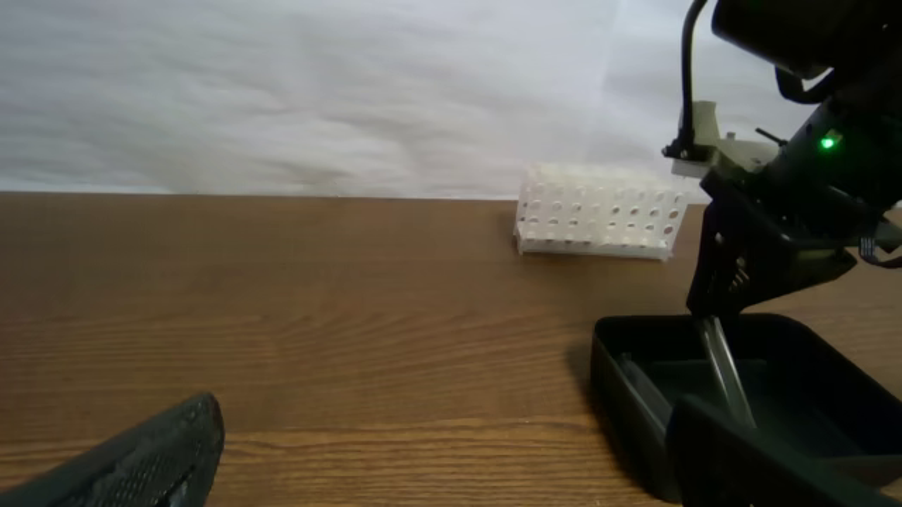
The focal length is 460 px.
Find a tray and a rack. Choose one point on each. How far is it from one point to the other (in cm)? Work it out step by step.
Tray: pixel (640, 402), depth ≈ 29.1 cm
Rack: pixel (602, 213), depth ≈ 50.1 cm
Gap in the image plane ≈ 14.9 cm
Depth gap = 50.1 − 29.1 = 21.0 cm
Straight-line distance = √(gap in the image plane² + depth gap²) = √(14.9² + 21.0²) = 25.7 cm
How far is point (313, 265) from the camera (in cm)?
47.7
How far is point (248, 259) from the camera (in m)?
0.479
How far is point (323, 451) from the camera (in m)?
0.291
